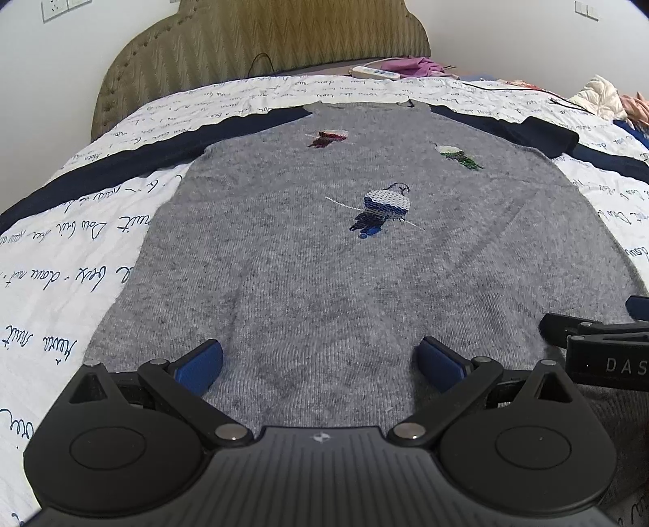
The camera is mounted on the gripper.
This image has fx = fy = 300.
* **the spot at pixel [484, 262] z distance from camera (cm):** 16.5
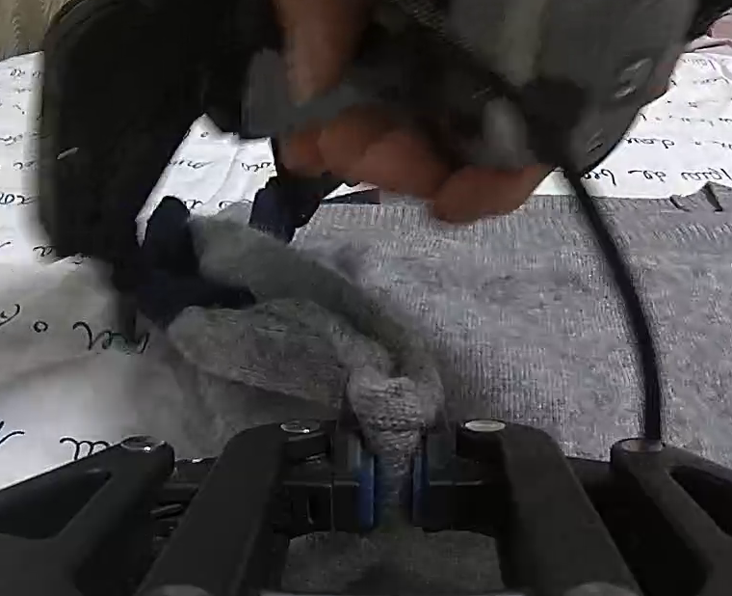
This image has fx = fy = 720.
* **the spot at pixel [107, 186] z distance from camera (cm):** 18.8
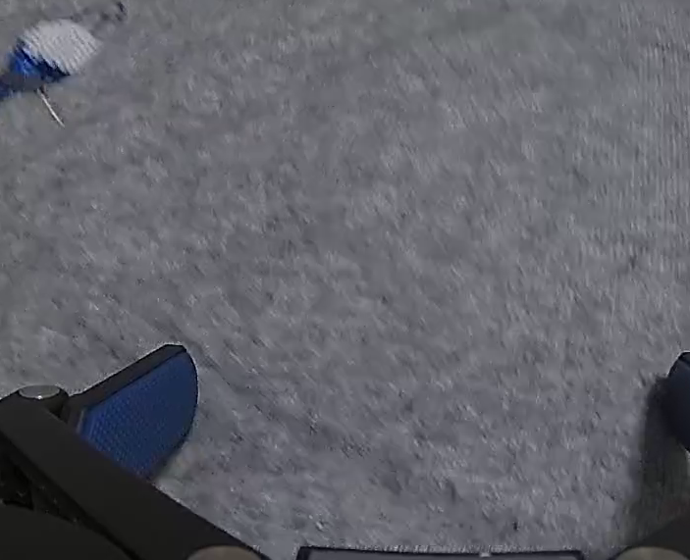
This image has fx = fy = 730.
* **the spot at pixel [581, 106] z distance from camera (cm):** 18.4
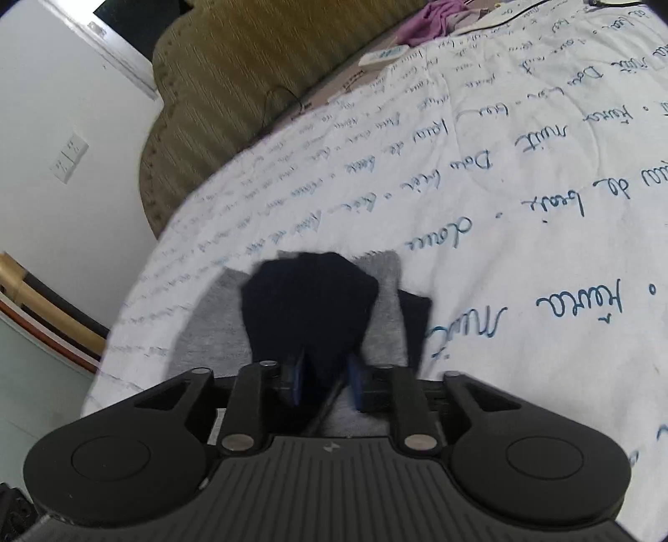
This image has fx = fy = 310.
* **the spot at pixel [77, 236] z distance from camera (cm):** 85.0
